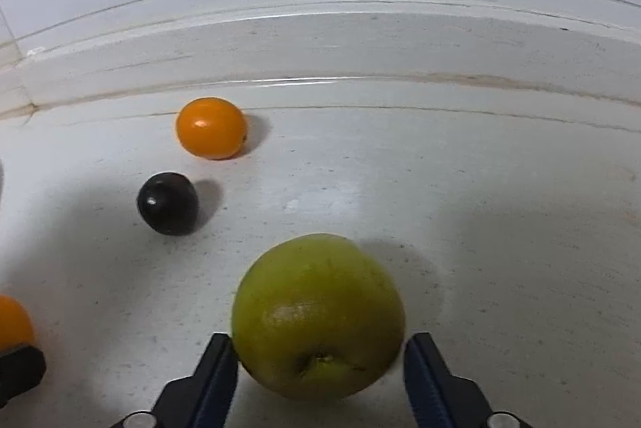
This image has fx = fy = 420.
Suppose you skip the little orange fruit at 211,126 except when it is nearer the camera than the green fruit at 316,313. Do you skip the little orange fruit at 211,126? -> yes
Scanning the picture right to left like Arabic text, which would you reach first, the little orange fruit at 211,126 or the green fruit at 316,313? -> the green fruit
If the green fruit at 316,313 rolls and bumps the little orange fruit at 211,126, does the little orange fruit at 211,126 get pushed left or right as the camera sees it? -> left
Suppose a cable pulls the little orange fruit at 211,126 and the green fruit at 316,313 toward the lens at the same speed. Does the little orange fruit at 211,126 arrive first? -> no
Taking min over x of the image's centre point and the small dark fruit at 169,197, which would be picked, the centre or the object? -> the object
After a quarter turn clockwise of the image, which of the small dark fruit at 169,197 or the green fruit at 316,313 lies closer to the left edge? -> the green fruit
